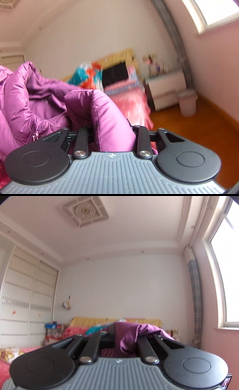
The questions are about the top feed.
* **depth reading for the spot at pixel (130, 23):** 1.5 m
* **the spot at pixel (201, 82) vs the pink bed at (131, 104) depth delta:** 0.2 m
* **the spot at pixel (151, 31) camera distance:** 1.5 m
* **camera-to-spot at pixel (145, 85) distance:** 1.4 m
